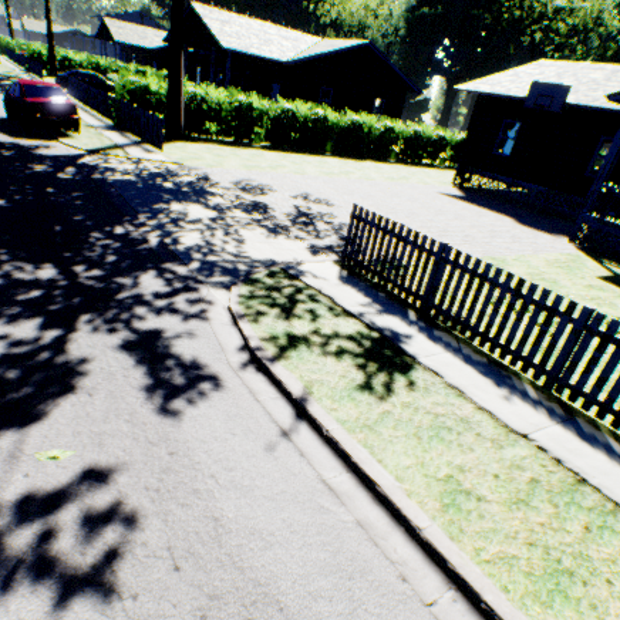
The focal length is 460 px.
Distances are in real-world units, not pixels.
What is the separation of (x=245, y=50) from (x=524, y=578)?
3230 cm

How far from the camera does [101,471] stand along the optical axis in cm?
369

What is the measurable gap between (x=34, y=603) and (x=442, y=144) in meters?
36.5

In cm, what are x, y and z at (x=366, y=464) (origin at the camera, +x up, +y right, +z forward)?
(-148, 53, 419)

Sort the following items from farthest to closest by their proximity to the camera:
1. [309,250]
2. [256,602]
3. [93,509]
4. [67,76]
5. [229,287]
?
[67,76] → [309,250] → [229,287] → [93,509] → [256,602]

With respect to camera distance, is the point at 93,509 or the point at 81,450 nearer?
the point at 93,509

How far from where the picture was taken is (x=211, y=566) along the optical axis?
3068mm

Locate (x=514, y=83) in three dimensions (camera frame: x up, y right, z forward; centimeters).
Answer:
(1105, 1009, 2429)

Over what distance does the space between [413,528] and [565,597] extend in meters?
1.19

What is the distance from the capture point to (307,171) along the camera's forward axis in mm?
21575

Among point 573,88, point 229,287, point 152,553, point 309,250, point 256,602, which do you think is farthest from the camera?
point 573,88

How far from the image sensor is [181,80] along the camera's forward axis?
72.1ft

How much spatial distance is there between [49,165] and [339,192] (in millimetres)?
9669

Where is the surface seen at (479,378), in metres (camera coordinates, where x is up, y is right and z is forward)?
(-0.97, 2.31, 6.17)

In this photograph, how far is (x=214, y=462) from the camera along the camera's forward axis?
158 inches

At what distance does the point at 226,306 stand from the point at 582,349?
4.96 m

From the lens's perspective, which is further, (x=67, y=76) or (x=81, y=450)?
(x=67, y=76)

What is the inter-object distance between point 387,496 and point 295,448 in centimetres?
102

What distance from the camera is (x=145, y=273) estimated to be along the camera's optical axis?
7626mm

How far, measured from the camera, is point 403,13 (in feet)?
258

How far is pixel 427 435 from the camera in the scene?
15.6 ft

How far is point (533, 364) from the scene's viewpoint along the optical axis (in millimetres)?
6495

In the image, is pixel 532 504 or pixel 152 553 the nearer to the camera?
pixel 152 553
